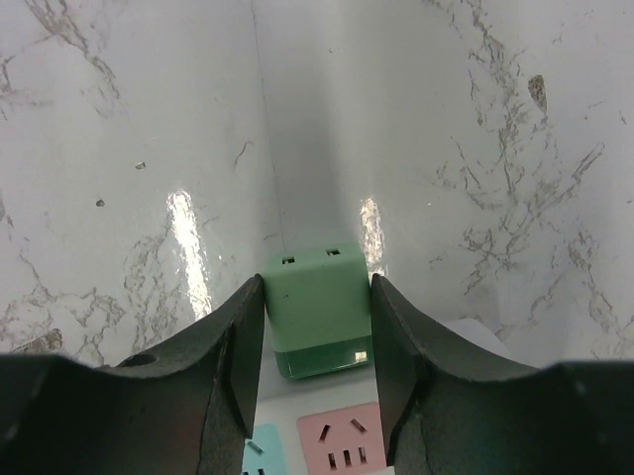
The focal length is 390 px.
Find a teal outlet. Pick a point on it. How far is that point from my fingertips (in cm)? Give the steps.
Where the fingertips would meet: at (318, 287), depth ≈ 14.9 cm
Teal outlet: at (315, 287), depth ≈ 14.6 cm
Ahead = object depth − fingertip depth = 14.6 − 14.9 = -0.3 cm
Right of the fingertips ≈ -0.1 cm
Down from the fingertips ≈ 0.0 cm
Distance = √(ahead² + right² + down²) = √((-0.3)² + (-0.1)² + 0.0²) = 0.3 cm
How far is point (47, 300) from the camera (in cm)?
16.3
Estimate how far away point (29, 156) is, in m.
0.149
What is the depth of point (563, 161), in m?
0.167
